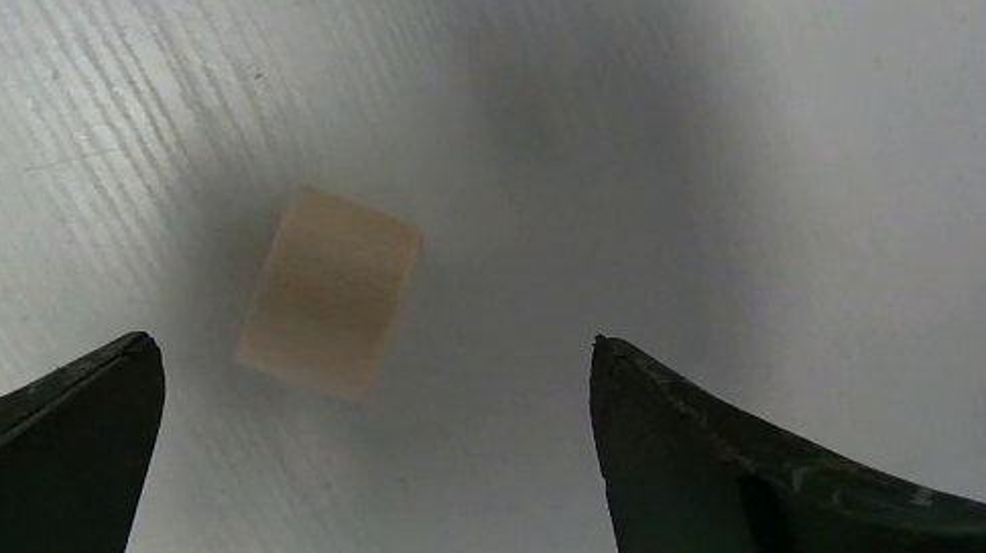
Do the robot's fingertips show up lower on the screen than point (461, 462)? No.
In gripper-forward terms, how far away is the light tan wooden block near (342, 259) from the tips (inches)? The light tan wooden block near (342, 259) is 1.1 inches ahead.
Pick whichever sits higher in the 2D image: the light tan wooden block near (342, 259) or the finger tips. In the 2D image, the light tan wooden block near (342, 259) appears higher than the finger tips.
